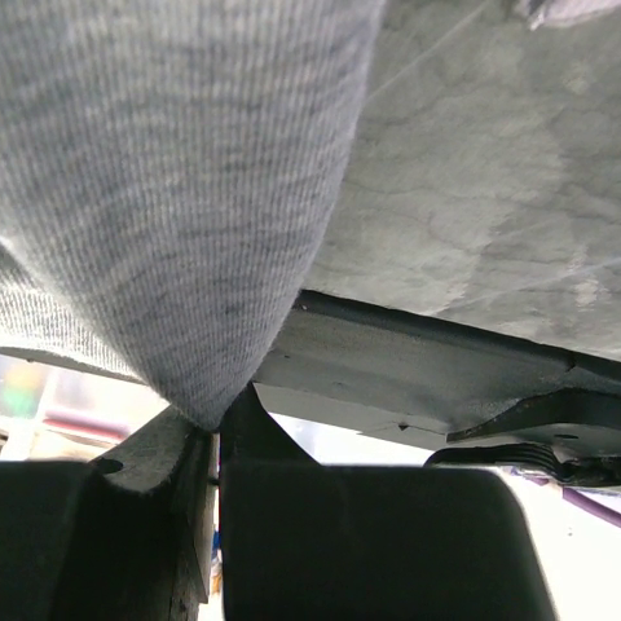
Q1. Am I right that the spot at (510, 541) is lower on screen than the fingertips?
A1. Yes.

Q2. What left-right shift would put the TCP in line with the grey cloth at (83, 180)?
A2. The left/right gap between the gripper fingers and the grey cloth at (83, 180) measures 0.014 m left.

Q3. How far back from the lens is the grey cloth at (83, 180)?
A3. Seen from the camera, the grey cloth at (83, 180) lies at a depth of 0.062 m.

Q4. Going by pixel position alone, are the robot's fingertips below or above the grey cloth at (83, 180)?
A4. In the picture, the robot's fingertips are below the grey cloth at (83, 180).

